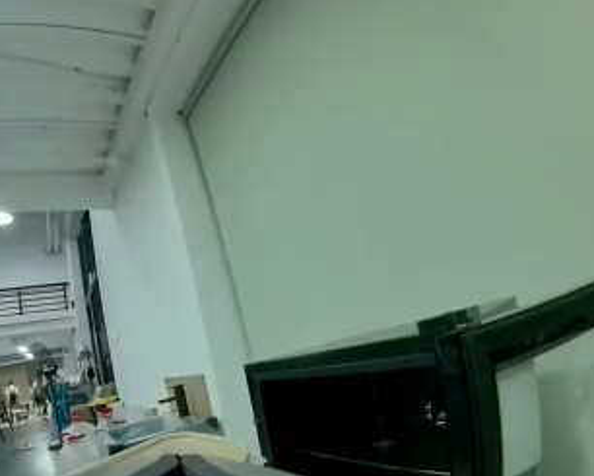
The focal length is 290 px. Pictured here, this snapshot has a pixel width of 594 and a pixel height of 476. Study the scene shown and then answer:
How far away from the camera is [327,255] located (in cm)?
111.5

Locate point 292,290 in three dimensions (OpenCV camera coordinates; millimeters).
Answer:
(-14, 208, 1209)

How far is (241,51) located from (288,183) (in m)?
0.784

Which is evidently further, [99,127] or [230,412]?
[99,127]

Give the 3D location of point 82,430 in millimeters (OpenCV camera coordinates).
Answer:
(-1391, 1299, 1334)

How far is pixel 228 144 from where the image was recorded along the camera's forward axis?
5.028ft

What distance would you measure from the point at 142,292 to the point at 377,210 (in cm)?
166.3

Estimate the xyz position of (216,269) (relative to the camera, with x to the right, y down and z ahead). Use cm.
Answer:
(-39.3, 14.8, 144.2)

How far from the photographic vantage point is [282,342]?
1221 mm

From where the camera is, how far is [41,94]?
4.663ft

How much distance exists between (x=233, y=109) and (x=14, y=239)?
4588mm

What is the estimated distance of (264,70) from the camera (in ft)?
4.423

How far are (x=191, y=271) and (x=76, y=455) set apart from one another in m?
1.449

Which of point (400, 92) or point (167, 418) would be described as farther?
point (167, 418)

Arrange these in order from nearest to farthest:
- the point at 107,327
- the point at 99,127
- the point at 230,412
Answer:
1. the point at 230,412
2. the point at 99,127
3. the point at 107,327

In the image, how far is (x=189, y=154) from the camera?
1684 millimetres

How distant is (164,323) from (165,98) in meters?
1.420

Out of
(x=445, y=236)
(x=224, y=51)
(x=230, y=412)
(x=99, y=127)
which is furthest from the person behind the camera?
(x=99, y=127)

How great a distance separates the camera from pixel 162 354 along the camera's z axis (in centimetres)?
162.5

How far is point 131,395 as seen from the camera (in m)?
2.177

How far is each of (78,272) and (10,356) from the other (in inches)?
79.45

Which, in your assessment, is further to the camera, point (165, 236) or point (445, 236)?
point (165, 236)

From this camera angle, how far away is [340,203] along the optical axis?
108.7cm
